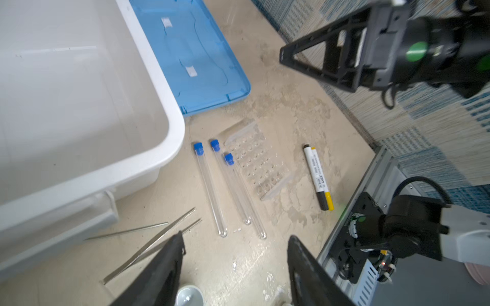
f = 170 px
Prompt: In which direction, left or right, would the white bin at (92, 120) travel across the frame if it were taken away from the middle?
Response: left

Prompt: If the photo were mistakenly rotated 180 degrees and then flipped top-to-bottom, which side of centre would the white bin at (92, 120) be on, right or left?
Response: right

